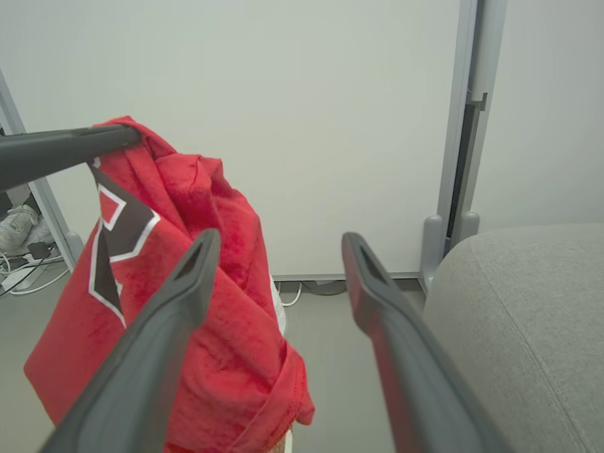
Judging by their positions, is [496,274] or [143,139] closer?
[143,139]

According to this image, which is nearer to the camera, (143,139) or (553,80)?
(143,139)

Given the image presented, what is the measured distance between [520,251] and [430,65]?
1.236 feet

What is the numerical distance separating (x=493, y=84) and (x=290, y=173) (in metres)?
0.427

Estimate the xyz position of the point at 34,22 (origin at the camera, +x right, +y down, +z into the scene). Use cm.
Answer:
(-54.2, -41.4, 56.0)

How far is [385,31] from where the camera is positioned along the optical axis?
21.71 inches

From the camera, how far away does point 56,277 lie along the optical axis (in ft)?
3.390

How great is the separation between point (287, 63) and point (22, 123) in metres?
0.635

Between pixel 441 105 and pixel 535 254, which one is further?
pixel 441 105

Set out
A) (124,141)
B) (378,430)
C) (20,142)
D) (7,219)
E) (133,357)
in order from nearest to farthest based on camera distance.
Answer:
(133,357)
(20,142)
(124,141)
(378,430)
(7,219)

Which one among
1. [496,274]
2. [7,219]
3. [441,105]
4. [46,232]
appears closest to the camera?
[496,274]

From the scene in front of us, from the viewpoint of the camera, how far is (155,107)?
0.632m

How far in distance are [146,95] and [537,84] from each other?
0.770 metres

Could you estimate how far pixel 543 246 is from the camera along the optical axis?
39.5 centimetres

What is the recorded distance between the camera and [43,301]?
924 mm

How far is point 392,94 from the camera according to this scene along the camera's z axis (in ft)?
1.972

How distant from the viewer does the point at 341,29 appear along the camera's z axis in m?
0.553

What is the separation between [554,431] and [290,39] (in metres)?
0.640

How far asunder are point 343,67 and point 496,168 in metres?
0.386

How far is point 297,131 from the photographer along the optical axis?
64.4 cm

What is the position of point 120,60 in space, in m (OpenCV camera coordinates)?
(-0.369, -0.338, 0.591)

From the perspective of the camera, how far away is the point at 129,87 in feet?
2.017

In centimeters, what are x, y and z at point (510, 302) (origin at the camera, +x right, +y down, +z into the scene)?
(22.3, 8.2, 33.8)
